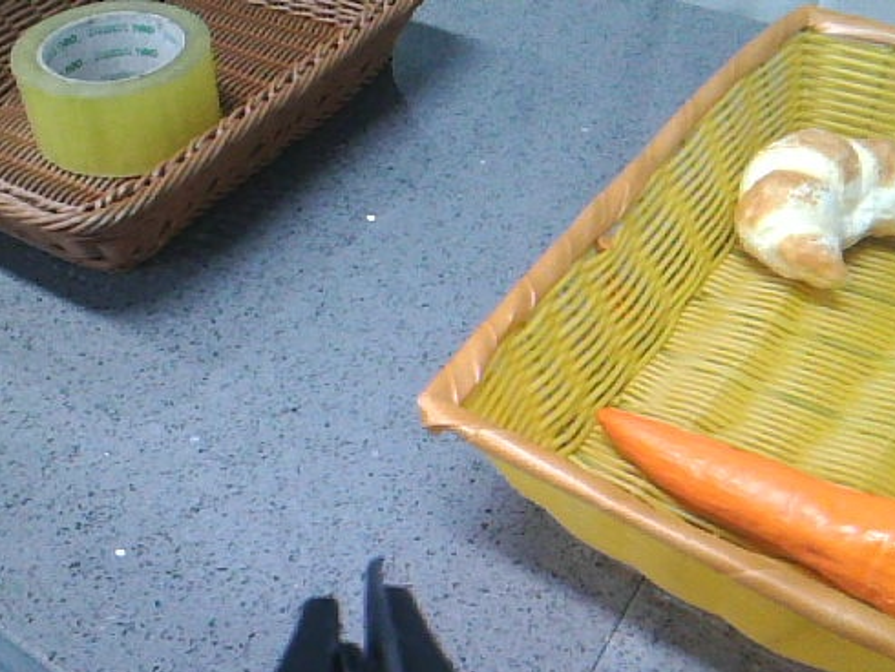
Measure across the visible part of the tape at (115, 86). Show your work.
Physical size: about 10.4 cm
Opposite edges: (27, 111), (213, 67)
Size in pixels = sqrt((213 - 27)^2 + (111 - 67)^2) = 191 px
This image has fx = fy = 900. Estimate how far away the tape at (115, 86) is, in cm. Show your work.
Depth = focal length * physical size / size in pixels = 900 * 10.4 / 191 = 49.0 cm
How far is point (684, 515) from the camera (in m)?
0.340
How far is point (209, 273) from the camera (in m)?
0.474
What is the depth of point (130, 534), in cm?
36.6
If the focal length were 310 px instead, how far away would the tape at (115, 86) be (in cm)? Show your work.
Depth = focal length * physical size / size in pixels = 310 * 10.4 / 191 = 16.9 cm
